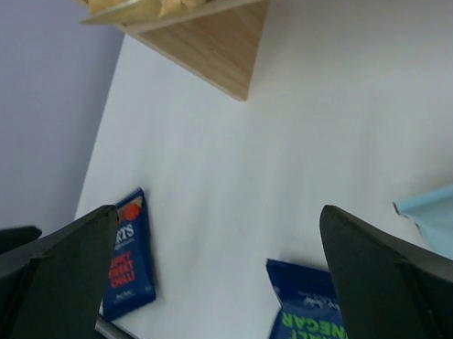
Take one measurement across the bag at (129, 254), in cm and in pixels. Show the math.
Physical span ≈ 19.1 cm
Opposite edges: (129, 196), (129, 312)
Span in the image = 312 - 196 = 116 px
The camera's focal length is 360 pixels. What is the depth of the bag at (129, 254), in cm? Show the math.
Distance = focal length · physical span / span in the image = 360 · 19.1 / 116 = 59.3 cm
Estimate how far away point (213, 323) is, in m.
0.473
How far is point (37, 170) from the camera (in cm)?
75.5
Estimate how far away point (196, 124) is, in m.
0.593
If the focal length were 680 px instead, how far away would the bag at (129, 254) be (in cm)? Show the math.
Distance = focal length · physical span / span in the image = 680 · 19.1 / 116 = 112.0 cm
